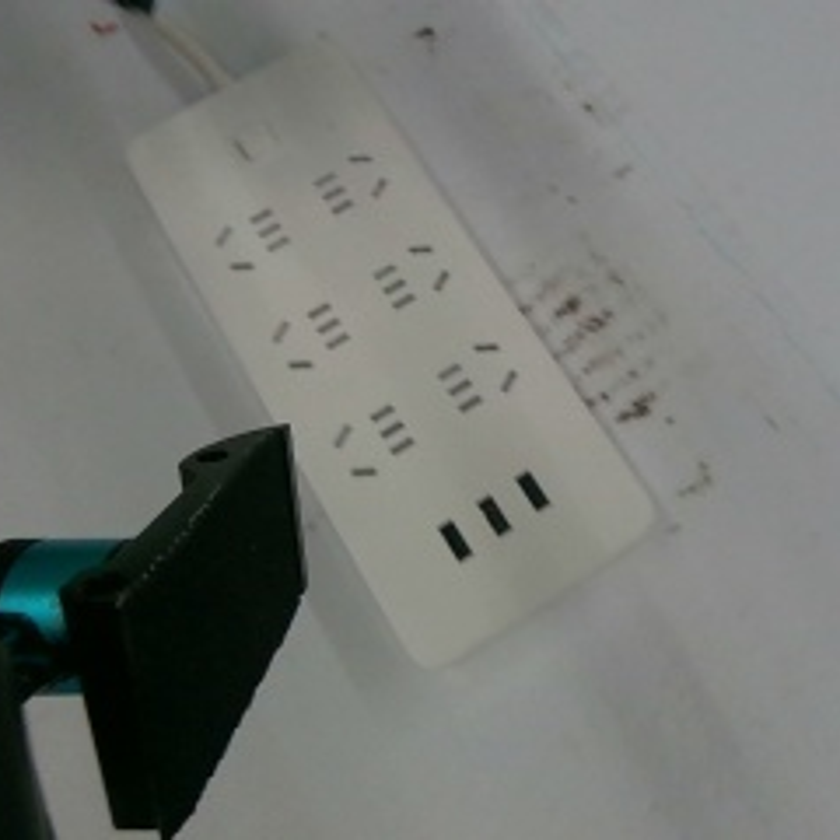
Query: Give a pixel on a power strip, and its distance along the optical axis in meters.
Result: (383, 351), 0.247 meters
